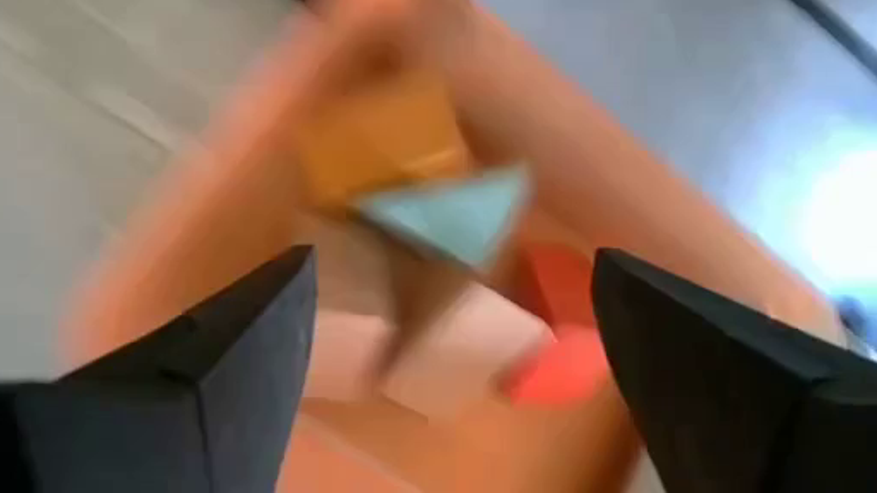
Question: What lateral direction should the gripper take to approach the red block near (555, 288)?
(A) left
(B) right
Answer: B

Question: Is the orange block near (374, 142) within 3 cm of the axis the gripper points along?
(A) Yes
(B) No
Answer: A

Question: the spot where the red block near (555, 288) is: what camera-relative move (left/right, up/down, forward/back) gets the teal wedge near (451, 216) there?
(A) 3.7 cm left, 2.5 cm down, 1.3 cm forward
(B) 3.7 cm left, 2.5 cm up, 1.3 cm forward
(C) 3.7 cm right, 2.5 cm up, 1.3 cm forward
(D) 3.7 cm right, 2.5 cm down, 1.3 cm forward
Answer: D

